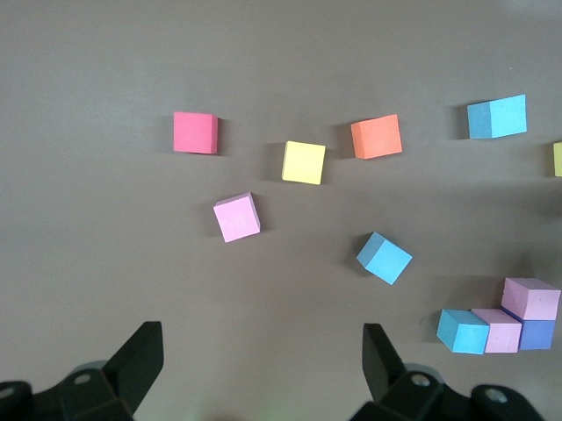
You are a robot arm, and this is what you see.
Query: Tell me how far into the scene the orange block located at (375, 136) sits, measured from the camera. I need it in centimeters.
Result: 54 centimeters
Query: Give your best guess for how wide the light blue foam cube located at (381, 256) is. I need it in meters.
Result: 0.08 meters
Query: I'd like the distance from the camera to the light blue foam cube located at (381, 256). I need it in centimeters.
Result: 58 centimeters
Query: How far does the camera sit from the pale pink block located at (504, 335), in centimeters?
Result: 63 centimeters
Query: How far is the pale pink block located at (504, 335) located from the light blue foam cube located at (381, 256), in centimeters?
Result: 29 centimeters
